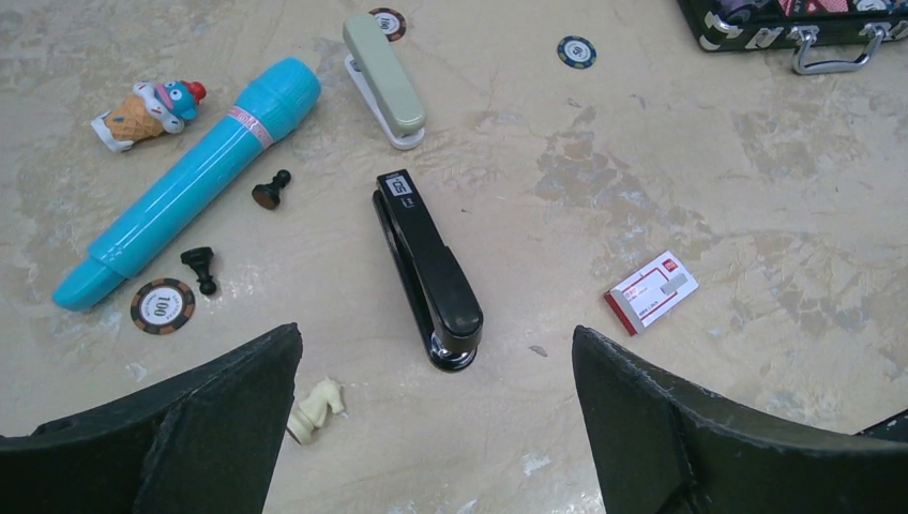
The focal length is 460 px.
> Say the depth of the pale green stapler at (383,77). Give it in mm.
357
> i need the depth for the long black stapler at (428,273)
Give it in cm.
29.1
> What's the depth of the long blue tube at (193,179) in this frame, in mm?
320
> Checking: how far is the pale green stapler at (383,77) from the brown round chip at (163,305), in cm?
23.1
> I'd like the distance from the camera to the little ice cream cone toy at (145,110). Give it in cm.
33.1
